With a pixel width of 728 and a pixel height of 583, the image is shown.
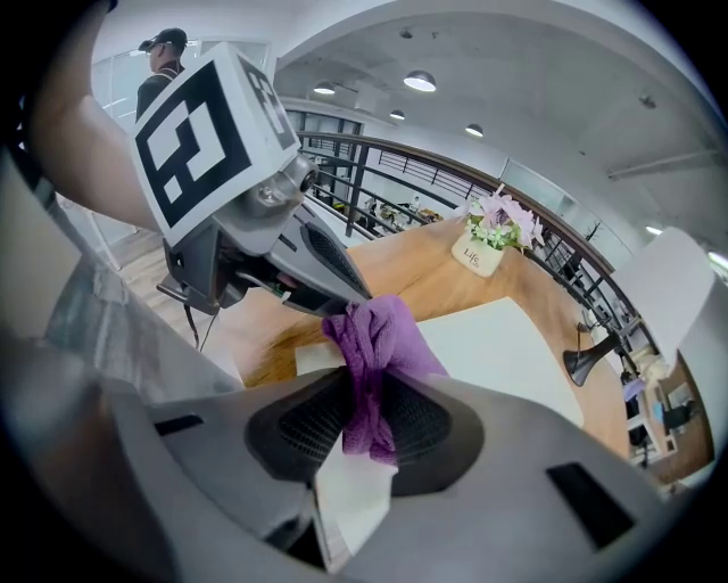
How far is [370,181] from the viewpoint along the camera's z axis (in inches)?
183.46

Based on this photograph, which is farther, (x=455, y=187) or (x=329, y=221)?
(x=455, y=187)

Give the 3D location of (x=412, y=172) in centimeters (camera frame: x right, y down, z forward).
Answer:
(164.1, -413.8, 540.6)

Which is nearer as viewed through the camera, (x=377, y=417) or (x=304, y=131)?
(x=377, y=417)

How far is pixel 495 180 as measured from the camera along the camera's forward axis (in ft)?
2.245

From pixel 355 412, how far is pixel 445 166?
3.810 ft

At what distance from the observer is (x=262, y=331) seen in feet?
0.625

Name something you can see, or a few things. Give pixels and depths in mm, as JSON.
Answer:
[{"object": "cloth", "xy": [375, 342], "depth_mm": 105}, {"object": "slab", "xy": [501, 353], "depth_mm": 166}]

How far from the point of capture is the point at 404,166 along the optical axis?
17.701 ft

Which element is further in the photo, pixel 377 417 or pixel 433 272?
pixel 433 272

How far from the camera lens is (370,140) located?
43.21 inches

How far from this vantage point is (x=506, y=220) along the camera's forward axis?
29.5 cm

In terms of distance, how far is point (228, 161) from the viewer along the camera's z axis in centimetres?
4.4

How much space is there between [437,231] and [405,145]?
2.945ft

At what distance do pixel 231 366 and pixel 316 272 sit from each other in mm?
161

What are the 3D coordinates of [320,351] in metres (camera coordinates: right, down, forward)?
(-0.038, 0.052, 0.132)

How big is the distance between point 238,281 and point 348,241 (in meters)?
1.605

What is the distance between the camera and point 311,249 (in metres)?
0.112
